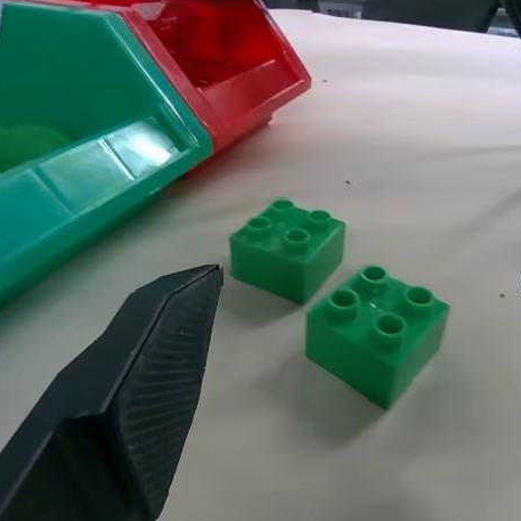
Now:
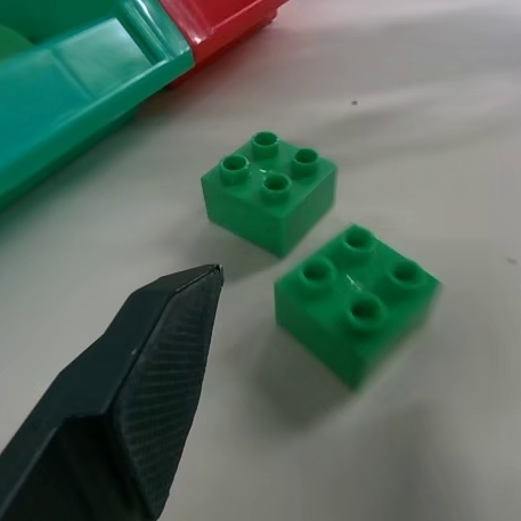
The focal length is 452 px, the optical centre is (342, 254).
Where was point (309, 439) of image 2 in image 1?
[348, 450]
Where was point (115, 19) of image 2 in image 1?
[152, 117]
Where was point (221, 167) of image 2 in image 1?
[248, 226]
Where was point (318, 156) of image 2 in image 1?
[329, 216]
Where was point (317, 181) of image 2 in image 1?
[330, 235]
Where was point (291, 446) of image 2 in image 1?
[332, 457]
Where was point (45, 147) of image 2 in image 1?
[96, 213]
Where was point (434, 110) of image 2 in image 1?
[420, 183]
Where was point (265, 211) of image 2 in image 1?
[288, 260]
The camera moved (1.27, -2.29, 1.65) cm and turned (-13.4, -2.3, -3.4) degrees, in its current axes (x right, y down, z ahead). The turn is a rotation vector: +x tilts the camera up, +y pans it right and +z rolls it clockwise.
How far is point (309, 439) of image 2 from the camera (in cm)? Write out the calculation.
In image 1: (348, 450)
Lens distortion: small
With the camera's turn undone = (348, 450) rotated by (13.4, 2.3, 3.4) degrees = (357, 335)
Shift in y = 335 - 439 = -104 px
Pixels from centre = 335 - 254 = 81 px
Depth = (focal length * move down - pixels from centre * move ahead) / shift = (452 * (-2.29) - 81 * 1.65) / (-104) = (-1035.08 - 133.65) / (-104) = -1168.73 / (-104) = 11.2 cm
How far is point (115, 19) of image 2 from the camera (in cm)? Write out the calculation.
In image 1: (152, 117)
Lens distortion: small
With the camera's turn undone = (152, 117) rotated by (13.4, 2.3, 3.4) degrees = (166, -18)
Shift in x = 166 - 115 = 51 px
Pixels from centre = 166 - 342 = -176 px
Depth = (focal length * move right - pixels from centre * move ahead) / shift = (452 * 1.27 - (-176) * 1.65) / 51 = (574.04 - (-290.4)) / 51 = 864.44 / 51 = 16.9 cm
